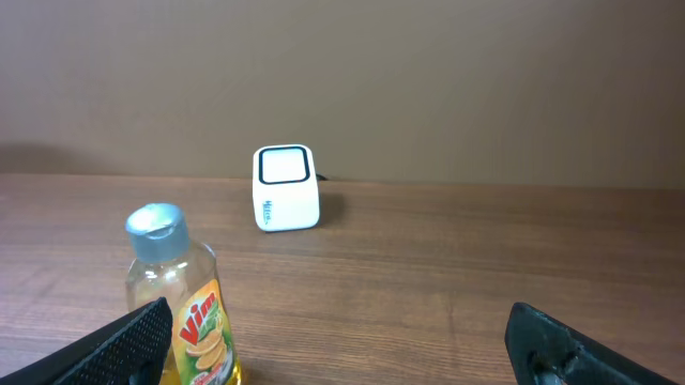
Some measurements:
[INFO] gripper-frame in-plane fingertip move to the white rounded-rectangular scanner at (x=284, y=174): Left by 3.2 in, down by 4.5 in.
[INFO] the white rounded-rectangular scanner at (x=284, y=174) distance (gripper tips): 16.4 in.
